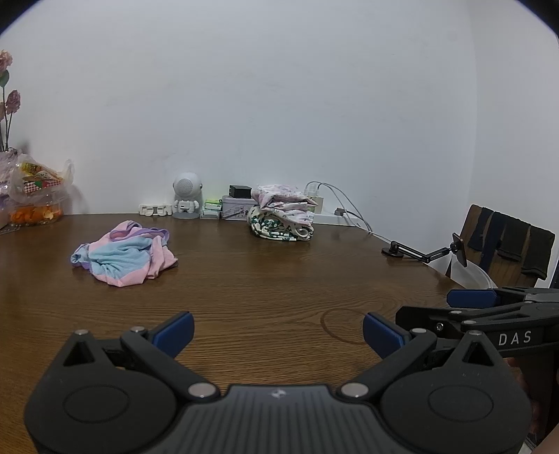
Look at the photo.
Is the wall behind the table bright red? No, it's white.
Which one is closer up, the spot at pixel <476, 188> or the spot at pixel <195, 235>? I'd say the spot at pixel <195, 235>.
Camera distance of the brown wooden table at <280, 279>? That's 0.411 meters.
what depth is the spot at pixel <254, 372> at Looks like 0.216 meters.
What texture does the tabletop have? Wood grain
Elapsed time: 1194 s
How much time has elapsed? 1194 seconds have elapsed.
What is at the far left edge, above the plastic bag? It is a stem of pink flowers.
